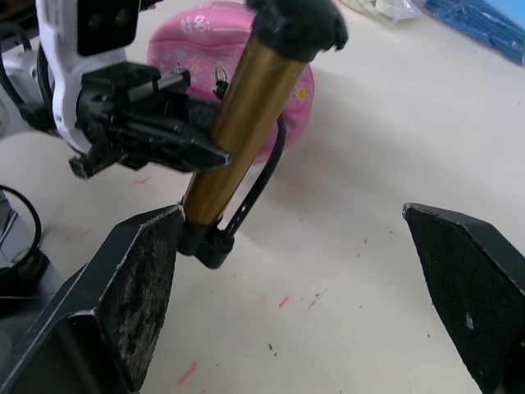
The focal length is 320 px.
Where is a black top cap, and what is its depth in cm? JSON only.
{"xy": [298, 28], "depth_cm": 12.6}
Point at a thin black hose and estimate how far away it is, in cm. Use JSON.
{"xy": [248, 201], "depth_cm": 22.9}
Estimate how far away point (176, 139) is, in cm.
16.4
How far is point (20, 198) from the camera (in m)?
0.397
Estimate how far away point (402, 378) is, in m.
0.249
